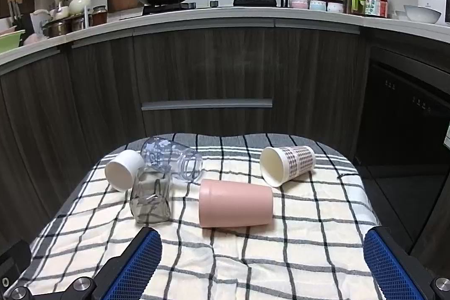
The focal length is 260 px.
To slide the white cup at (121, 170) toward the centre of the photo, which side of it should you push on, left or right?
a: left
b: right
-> a
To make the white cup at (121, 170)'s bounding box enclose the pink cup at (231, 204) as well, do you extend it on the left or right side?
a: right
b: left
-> a
